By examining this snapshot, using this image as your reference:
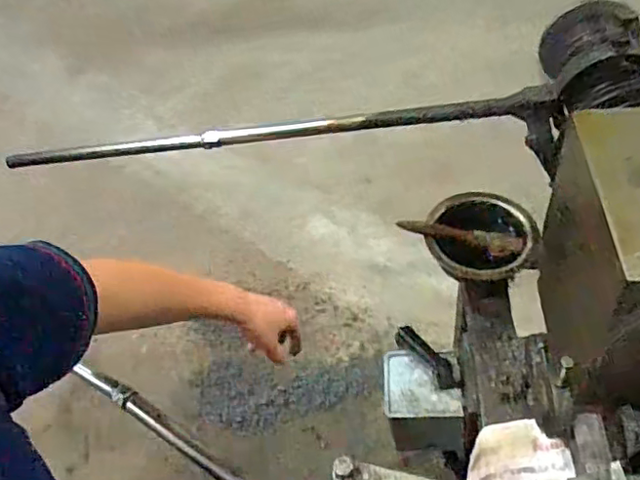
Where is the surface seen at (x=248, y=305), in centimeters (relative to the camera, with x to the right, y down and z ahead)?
(-7.7, 7.1, 63.7)

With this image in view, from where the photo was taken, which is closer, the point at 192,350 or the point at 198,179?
the point at 192,350

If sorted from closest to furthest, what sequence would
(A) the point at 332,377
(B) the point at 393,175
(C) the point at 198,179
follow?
(A) the point at 332,377
(B) the point at 393,175
(C) the point at 198,179

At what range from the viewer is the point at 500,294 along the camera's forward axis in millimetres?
749

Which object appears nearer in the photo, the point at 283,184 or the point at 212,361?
the point at 212,361

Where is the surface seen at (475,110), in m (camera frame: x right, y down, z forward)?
(0.168, -0.140, 0.632)

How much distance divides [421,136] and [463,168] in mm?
151

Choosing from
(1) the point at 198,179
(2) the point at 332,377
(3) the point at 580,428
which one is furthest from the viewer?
(1) the point at 198,179

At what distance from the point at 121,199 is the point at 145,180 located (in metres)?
0.098

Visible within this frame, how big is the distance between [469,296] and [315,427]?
0.759 m

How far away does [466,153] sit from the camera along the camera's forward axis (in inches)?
64.40

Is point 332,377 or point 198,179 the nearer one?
point 332,377

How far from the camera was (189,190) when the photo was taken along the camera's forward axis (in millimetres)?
1935

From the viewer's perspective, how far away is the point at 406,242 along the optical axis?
1.758m

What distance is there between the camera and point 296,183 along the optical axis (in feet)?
6.097

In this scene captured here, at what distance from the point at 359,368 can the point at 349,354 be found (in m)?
0.076

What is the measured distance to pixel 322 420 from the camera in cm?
139.4

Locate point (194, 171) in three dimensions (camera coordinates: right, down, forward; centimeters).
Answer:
(-40.7, -22.3, 192.5)

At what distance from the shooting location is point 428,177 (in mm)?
1707

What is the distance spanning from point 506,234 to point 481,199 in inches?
2.25

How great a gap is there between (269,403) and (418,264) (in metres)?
0.612

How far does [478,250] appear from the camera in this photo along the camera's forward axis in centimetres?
72.4

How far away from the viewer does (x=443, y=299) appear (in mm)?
1543
